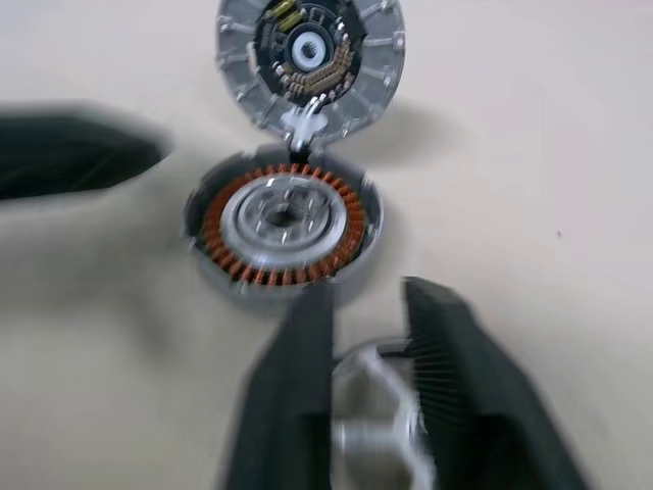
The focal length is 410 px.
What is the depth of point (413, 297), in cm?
9.7
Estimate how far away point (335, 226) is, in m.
0.18
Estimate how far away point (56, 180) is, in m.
0.14
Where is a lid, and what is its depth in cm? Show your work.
Location: (311, 66)
Opposite edges: (223, 75), (400, 75)
Apparent size = 400 − 223 = 177 px
Actual size ≈ 9.0 cm
Depth = focal length × actual size ÷ apparent size = 410 × 9.0 ÷ 177 = 20.8 cm
